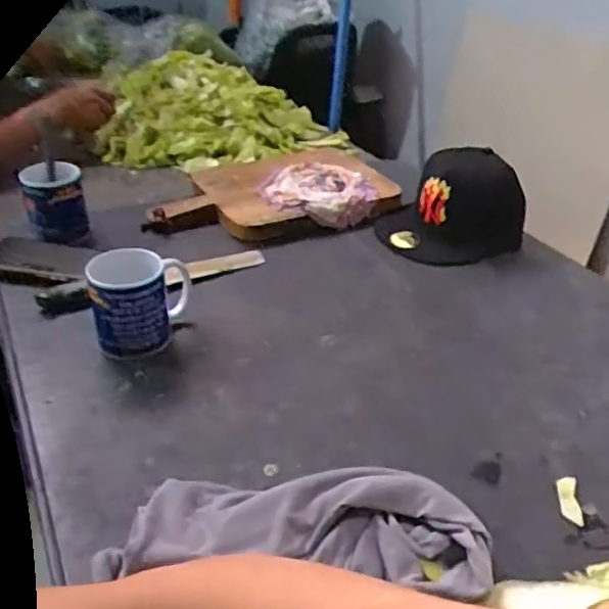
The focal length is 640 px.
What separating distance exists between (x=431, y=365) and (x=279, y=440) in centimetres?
22.0

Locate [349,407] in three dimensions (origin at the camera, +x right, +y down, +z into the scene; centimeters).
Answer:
(4.7, 10.6, 65.8)

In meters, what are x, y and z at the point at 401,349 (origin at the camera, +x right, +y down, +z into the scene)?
(0.114, 0.054, 0.751)

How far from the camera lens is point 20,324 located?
0.740 meters

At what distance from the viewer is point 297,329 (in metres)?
0.761

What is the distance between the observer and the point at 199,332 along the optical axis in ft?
2.443

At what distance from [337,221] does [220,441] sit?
1.481ft

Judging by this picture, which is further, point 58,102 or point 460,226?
point 58,102

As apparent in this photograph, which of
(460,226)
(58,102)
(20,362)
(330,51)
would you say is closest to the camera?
(20,362)

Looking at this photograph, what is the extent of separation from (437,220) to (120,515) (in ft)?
1.960

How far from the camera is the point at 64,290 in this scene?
77.9cm

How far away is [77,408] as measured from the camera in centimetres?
63.1

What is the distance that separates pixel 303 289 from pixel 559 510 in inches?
16.05

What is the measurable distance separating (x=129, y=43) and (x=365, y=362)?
4.024ft

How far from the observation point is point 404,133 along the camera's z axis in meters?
2.045

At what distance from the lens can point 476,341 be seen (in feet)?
2.502

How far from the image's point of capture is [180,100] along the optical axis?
1292 millimetres

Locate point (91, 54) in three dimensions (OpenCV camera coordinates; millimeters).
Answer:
(-562, -659, 1676)

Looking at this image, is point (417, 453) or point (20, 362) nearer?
point (417, 453)

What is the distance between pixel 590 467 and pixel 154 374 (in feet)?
1.436

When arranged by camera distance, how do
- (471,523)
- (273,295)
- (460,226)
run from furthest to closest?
(460,226), (273,295), (471,523)

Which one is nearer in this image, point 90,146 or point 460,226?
point 460,226

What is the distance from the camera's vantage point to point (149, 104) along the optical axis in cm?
129.9
